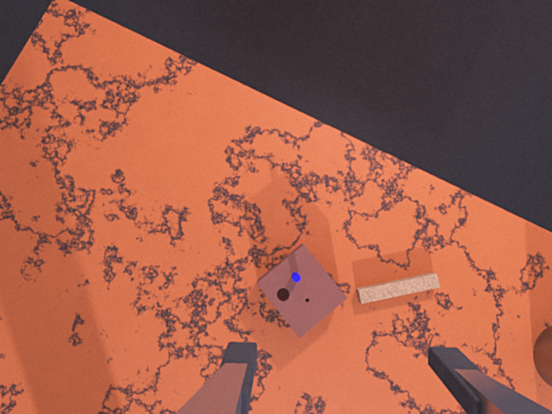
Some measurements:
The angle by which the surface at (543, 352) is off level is 87°.
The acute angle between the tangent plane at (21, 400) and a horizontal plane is 0°.
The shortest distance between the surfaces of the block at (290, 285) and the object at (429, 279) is 0.7 in.
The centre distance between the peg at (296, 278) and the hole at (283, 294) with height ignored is 0.9 in.
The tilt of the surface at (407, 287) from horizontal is 0°.
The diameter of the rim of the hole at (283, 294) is 0.6 in.
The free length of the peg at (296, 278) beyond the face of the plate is 0.7 in.
